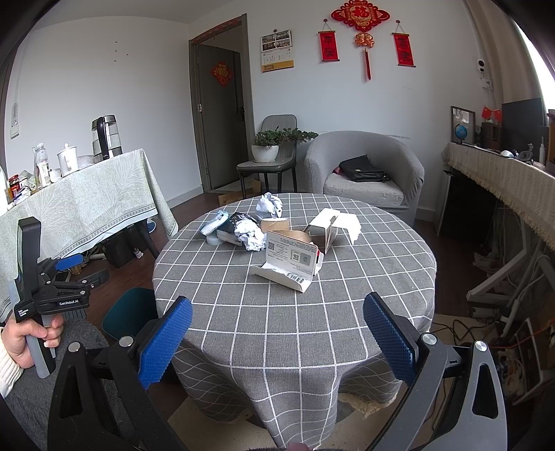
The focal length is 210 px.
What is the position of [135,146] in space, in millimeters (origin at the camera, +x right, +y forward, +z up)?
(-1420, 1660, 880)

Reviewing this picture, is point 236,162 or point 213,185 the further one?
point 236,162

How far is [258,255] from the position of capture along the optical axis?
0.333 m

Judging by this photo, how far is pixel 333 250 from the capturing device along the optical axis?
1.086 ft

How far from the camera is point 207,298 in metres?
0.253

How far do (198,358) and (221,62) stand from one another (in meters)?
3.189

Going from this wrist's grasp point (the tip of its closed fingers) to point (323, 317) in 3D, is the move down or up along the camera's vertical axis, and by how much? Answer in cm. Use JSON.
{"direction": "down", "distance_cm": 5.5}

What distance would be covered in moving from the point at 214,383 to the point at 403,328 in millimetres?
356

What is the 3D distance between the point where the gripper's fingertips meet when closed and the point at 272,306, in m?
0.119

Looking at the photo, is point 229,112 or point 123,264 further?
point 229,112

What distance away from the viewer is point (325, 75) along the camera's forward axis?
137.6 cm

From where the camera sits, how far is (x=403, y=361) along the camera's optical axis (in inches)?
2.39

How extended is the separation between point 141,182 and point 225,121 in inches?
90.20

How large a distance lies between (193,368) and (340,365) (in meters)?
0.223

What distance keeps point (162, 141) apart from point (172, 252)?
7.049 ft

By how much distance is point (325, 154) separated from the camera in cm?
129.0

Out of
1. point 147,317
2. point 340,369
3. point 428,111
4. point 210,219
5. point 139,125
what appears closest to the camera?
point 340,369

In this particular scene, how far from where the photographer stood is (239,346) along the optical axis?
0.190m

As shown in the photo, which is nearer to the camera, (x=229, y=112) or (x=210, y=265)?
(x=210, y=265)

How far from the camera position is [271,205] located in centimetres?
40.8

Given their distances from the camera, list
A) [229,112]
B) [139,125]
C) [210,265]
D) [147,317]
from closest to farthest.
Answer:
[210,265] < [147,317] < [139,125] < [229,112]

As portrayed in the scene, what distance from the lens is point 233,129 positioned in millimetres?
2731

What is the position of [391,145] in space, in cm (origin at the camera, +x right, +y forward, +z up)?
(80.7, 125.1, 62.5)

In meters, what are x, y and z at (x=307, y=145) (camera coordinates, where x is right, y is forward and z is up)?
(0.257, 1.705, 0.757)

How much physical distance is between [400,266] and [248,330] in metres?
0.228

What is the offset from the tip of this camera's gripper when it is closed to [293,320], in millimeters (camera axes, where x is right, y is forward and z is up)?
(17, 87, -57)

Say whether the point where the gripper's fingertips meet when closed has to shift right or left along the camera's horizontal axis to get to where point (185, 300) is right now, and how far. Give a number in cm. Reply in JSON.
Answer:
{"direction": "left", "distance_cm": 4.9}
